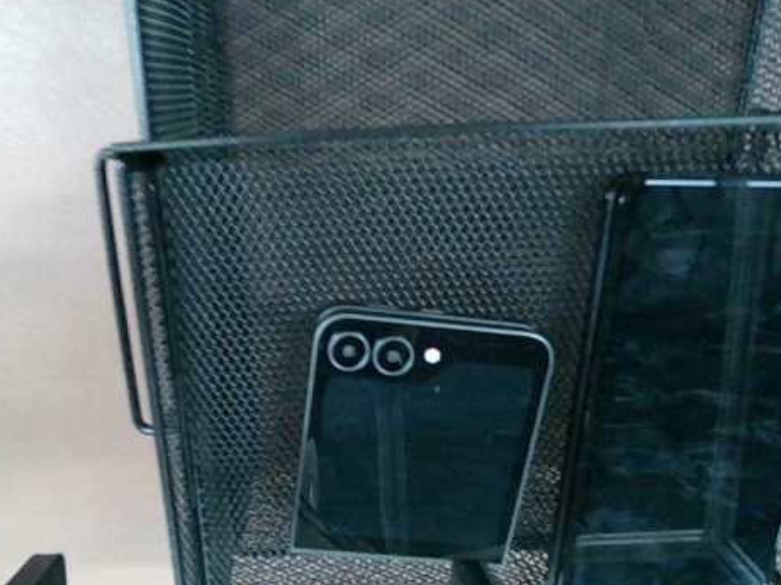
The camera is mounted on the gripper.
1. Taking horizontal pixel position as a number rising toward the right, does the small squarish black phone at pixel [420, 436] score lower than the long black slab phone at pixel [695, 411]?
yes
2. With the camera's rightward direction counted as positive, is the sideways correction the gripper needs to line up with the small squarish black phone at pixel [420, 436] negative or positive?
positive
3. From the camera's view, if the gripper moved a little leftward, would the space between it and the long black slab phone at pixel [695, 411] get smaller or larger?
larger
